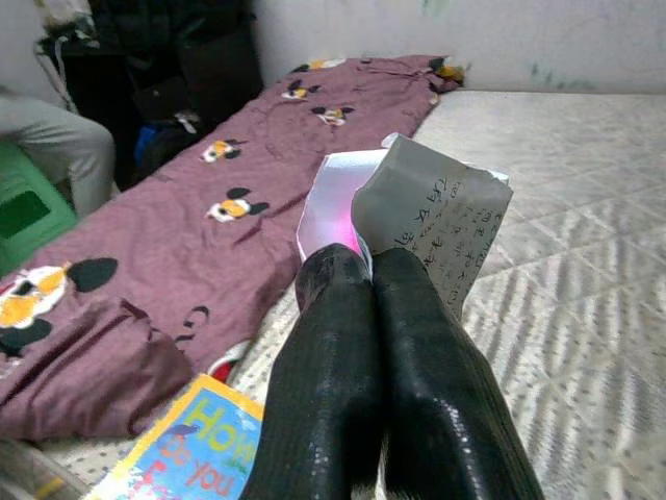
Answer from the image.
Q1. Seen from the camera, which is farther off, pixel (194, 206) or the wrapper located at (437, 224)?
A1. Pixel (194, 206) is the farther one.

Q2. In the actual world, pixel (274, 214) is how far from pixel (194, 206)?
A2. I'd say 20.4 cm.

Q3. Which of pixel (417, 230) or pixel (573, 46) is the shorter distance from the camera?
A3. Going with pixel (417, 230).

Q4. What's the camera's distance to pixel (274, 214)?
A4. Its depth is about 84.2 cm.

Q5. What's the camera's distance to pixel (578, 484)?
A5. I'd estimate 40.7 cm.

